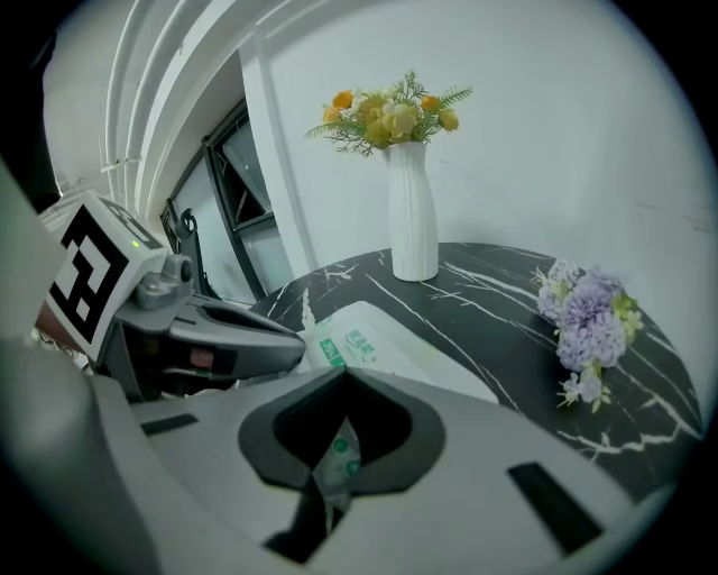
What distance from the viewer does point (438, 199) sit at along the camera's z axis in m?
0.439

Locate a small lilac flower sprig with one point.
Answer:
[585, 319]

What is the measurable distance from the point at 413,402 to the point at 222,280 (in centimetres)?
254.6

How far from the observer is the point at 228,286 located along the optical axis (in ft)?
6.333

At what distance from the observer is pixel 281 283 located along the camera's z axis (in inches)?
57.14

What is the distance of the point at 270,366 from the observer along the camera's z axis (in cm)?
11.5

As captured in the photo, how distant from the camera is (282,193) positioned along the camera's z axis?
1.942 ft

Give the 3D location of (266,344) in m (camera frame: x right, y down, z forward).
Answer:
(-0.062, 0.041, 0.112)

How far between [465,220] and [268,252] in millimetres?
1360

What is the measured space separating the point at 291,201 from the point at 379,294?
0.548 metres

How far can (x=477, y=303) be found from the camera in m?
0.217

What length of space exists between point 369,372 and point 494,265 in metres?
0.369

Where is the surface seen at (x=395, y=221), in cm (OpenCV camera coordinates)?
(7.7, -11.8, 28.6)

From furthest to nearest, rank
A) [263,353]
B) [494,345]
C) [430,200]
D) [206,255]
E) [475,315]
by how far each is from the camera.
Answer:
[206,255], [430,200], [475,315], [494,345], [263,353]

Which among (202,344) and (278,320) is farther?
(278,320)

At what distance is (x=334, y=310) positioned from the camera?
11.19 inches

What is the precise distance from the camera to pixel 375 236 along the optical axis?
581 mm

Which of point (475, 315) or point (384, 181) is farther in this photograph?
point (384, 181)
